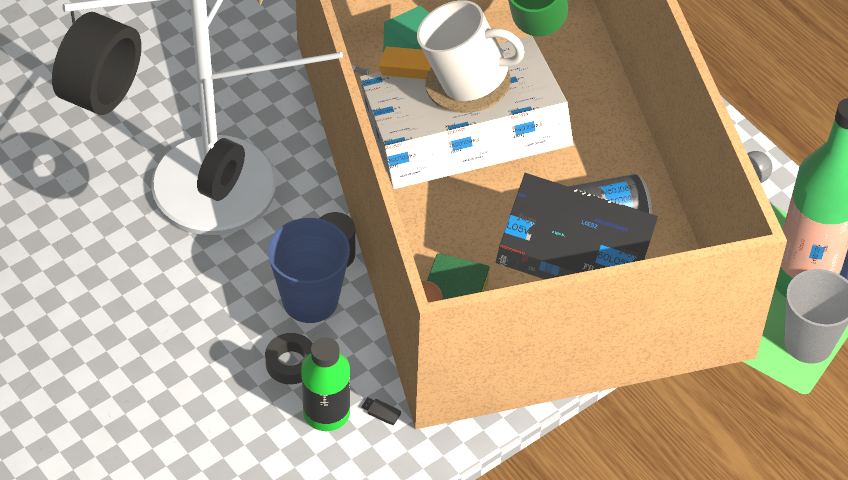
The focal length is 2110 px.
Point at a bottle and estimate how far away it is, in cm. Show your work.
Location: (326, 386)
Endpoints: (302, 384), (349, 384)
Apparent size = 349 - 302 = 47 px
True size: about 5.0 cm
Distance from the camera = focal length * true size / apparent size = 2110 * 5.0 / 47 = 224.5 cm
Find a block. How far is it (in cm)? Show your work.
Location: (404, 63)
Endpoints: (380, 60), (430, 65)
Apparent size = sqrt((430 - 380)^2 + (65 - 60)^2) = 50 px
True size: about 6.2 cm
Distance from the camera = focal length * true size / apparent size = 2110 * 6.2 / 50 = 261.6 cm
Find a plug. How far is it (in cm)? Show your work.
Location: (381, 410)
Endpoints: (364, 402), (397, 418)
Apparent size = sqrt((397 - 364)^2 + (418 - 402)^2) = 37 px
True size: about 4.2 cm
Distance from the camera = focal length * true size / apparent size = 2110 * 4.2 / 37 = 239.5 cm
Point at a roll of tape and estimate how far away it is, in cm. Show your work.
Location: (96, 63)
Endpoints: (79, 105), (114, 20)
Apparent size = sqrt((114 - 79)^2 + (105 - 20)^2) = 92 px
True size: about 9.7 cm
Distance from the camera = focal length * true size / apparent size = 2110 * 9.7 / 92 = 222.5 cm
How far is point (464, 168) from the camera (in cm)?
242.2
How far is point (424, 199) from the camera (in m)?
2.523
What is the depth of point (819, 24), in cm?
395.6
